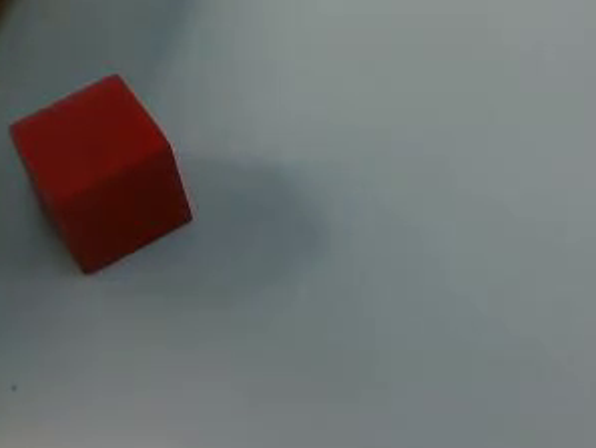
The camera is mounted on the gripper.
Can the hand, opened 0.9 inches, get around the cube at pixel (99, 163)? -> No
